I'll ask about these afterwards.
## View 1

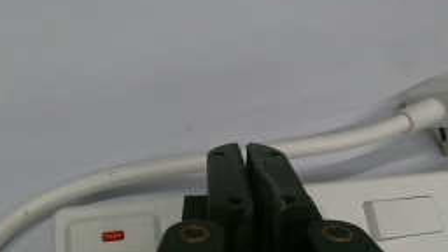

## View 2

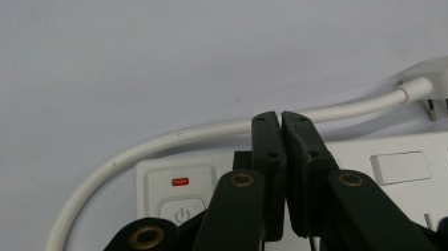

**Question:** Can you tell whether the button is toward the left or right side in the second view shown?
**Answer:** right

